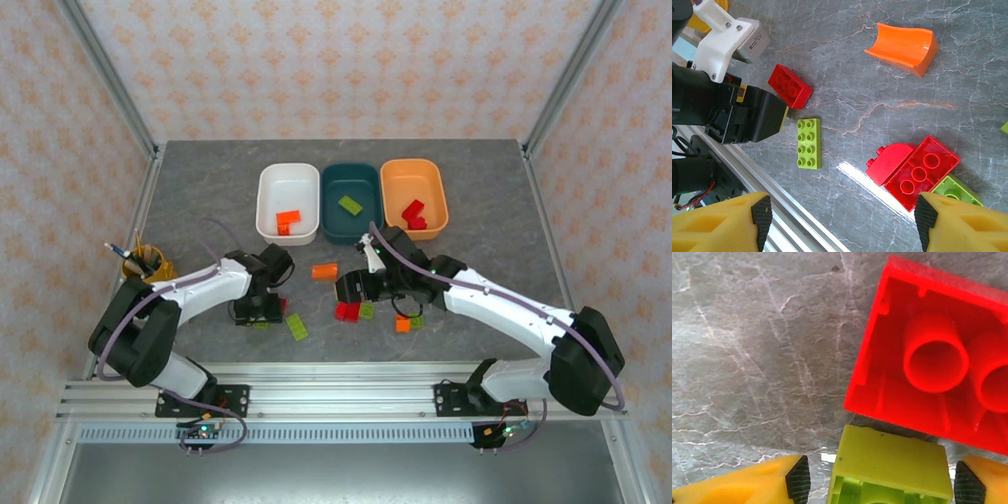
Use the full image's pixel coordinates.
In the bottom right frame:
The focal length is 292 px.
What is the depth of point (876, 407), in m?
0.064
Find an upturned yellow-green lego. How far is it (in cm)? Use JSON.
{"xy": [889, 479], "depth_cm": 7.4}
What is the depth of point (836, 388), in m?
0.089
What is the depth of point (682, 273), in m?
0.077
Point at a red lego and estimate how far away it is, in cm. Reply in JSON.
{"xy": [992, 375], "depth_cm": 6.5}
